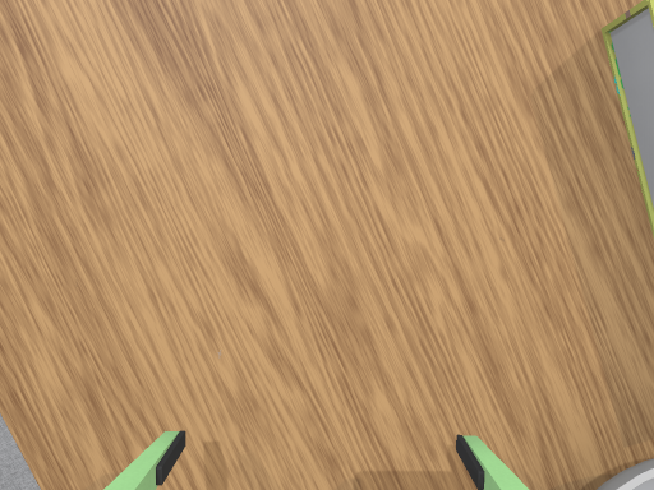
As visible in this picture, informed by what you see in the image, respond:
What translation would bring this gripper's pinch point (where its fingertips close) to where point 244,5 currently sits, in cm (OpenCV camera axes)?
(-2.7, -14.7, 1.5)

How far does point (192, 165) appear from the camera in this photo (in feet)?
0.473

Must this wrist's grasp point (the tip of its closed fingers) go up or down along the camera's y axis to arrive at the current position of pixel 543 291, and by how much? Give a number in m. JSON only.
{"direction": "up", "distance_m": 0.044}

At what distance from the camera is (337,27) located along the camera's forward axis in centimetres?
14.2

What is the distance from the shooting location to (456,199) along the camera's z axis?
0.482 ft

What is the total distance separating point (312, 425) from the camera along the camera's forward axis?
5.96 inches

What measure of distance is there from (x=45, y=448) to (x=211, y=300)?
0.279 feet

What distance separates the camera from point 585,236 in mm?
149

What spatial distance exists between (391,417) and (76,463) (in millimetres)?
121

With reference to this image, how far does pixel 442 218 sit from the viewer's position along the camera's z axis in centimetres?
14.7

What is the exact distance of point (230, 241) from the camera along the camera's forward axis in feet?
0.480

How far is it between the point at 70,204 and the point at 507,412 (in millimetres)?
181

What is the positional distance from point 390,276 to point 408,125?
0.056 metres

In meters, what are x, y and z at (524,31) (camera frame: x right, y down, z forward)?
(0.071, -0.077, 0.143)

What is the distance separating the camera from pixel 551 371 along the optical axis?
0.498 ft

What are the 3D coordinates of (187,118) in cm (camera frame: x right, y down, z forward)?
(-5.1, -4.6, 14.3)

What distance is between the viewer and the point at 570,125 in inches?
5.74

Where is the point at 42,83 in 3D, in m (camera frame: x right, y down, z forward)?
(-0.101, -0.058, 0.141)

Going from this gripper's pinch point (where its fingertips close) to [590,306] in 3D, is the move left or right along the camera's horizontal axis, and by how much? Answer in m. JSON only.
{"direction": "right", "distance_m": 0.102}

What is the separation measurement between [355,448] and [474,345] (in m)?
0.060

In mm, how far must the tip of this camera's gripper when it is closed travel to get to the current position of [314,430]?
27

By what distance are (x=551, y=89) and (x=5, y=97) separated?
19.7 cm
